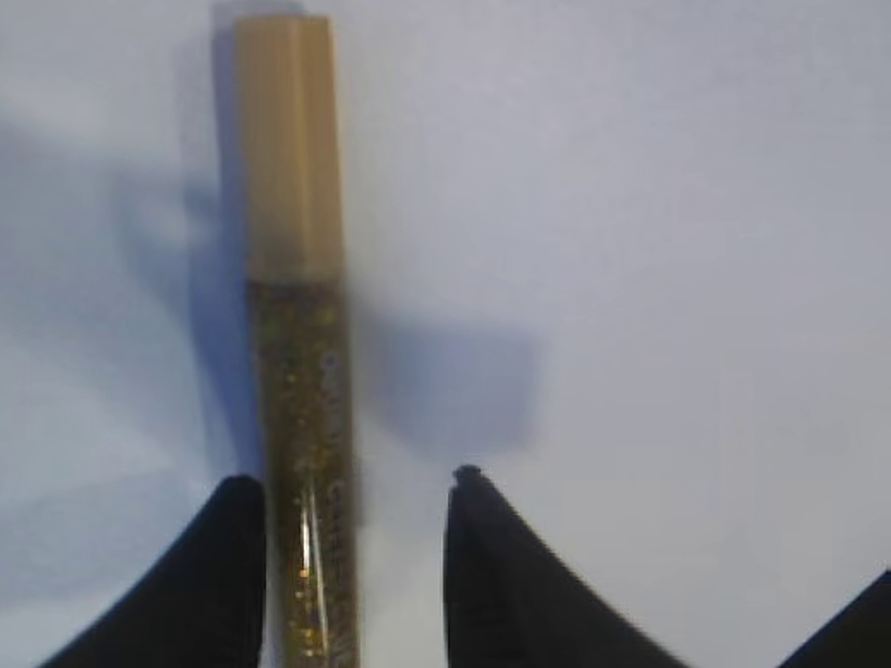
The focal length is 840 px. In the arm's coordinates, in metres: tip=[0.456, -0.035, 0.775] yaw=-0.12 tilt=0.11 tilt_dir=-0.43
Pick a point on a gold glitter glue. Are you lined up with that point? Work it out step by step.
Gold glitter glue: at (303, 445)
Going straight down, the gripper lands at: (354, 514)
Gap right in the picture ≈ -0.008 m
Gap up in the picture ≈ 0.012 m
Picture right, in the arm's axes = (cos(yaw), sin(yaw)) = (cos(-0.12), sin(-0.12)) = (0.993, -0.120)
Picture up, in the arm's axes = (-sin(yaw), cos(yaw)) = (0.120, 0.993)
Move = gap right * picture right + gap up * picture up = -0.008 * (0.993, -0.120) + 0.012 * (0.120, 0.993) = (-0.007, 0.013) m
Target = tip + move = (0.456, -0.035) + (-0.007, 0.013) = (0.449, -0.022) m
Distance to move = sqrt((-0.007)^2 + 0.013^2) = 0.015 m
Lined up (within 0.02 m)? 0.015 < 0.02, so yes
